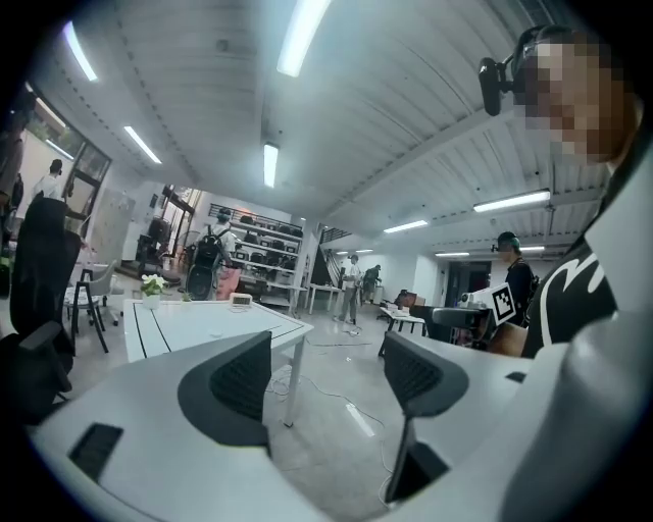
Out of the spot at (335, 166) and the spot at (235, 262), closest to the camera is the spot at (335, 166).
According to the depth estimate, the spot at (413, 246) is 4.9 m from the camera.
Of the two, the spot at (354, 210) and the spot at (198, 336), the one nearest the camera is the spot at (198, 336).
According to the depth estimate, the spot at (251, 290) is 3.2 m from the camera.
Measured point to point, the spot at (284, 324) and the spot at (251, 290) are 2.8 m apart.
